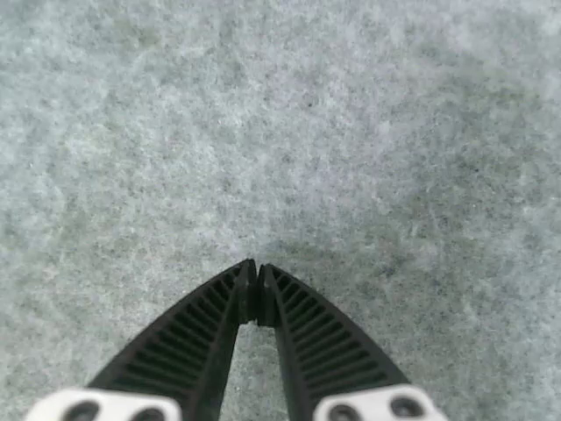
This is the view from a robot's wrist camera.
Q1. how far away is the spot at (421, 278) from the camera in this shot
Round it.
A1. approximately 14 centimetres

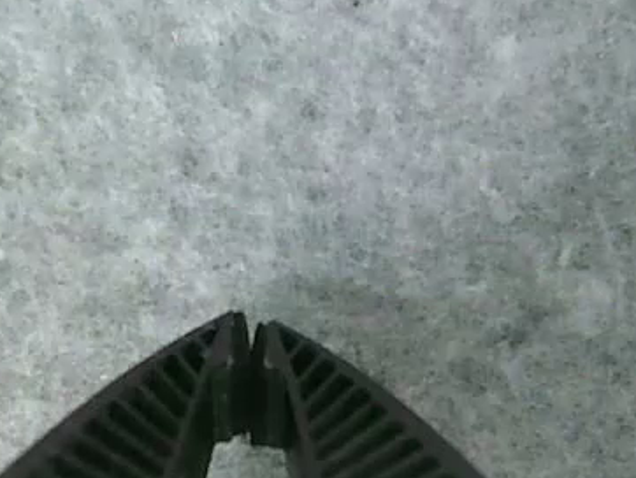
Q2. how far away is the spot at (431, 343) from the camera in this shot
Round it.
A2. approximately 14 centimetres

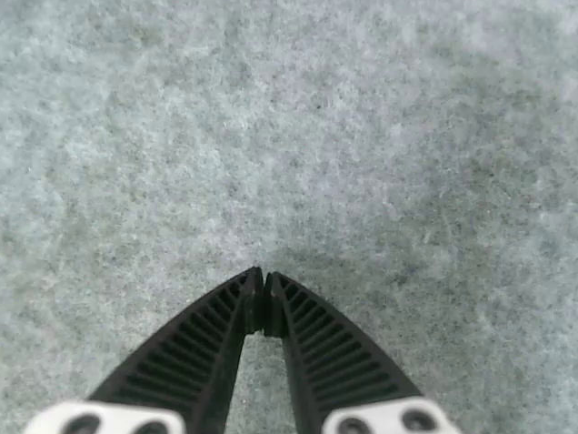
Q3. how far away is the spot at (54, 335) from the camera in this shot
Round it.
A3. approximately 13 centimetres

